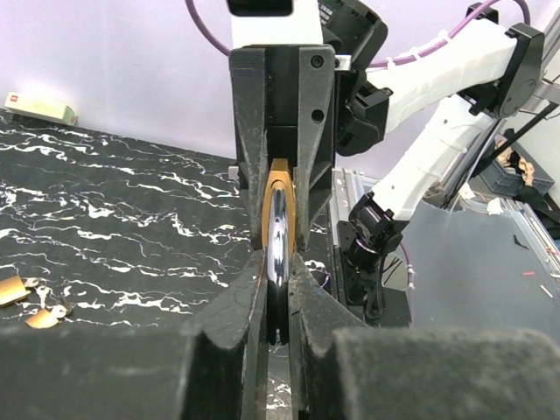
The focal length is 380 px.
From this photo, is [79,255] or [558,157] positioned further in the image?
[558,157]

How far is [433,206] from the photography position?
90.2 cm

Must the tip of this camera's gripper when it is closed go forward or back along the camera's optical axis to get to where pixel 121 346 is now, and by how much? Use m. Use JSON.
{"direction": "back", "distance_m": 0.117}

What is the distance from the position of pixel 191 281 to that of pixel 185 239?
8.9 centimetres

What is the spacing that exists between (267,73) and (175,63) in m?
0.579

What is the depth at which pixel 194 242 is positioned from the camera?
648 mm

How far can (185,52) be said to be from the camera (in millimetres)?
734

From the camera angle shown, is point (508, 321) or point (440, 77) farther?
point (508, 321)

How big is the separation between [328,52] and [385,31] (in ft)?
0.434

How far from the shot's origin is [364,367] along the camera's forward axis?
0.103 feet

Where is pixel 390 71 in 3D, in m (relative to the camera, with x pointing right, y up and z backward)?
(0.115, 0.144, -0.392)

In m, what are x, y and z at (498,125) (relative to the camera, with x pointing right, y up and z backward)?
(0.449, 0.174, -0.768)

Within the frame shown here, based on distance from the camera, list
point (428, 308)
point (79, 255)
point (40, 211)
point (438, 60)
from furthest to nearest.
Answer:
point (428, 308)
point (40, 211)
point (79, 255)
point (438, 60)

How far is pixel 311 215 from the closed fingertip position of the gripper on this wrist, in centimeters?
8.8

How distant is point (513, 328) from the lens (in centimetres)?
67.9

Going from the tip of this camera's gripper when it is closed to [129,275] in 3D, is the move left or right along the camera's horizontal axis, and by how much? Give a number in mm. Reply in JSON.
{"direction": "left", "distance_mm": 227}

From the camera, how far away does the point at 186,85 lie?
0.775 metres

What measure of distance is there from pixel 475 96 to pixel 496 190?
93.07 inches

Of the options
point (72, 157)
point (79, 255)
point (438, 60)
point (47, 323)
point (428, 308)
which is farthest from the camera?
point (72, 157)

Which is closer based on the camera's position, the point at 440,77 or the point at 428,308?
the point at 440,77

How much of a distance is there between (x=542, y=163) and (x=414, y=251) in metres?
2.604

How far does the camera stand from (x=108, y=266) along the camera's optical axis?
57.5 cm

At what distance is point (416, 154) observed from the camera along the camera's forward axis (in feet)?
1.831

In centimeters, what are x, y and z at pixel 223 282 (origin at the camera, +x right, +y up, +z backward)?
(-9.0, -11.5, -60.3)

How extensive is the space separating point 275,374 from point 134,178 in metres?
0.453

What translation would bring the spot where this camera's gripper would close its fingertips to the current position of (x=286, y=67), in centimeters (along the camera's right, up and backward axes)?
(0.5, 10.9, -9.1)

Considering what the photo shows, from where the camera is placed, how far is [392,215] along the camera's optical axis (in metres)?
0.588
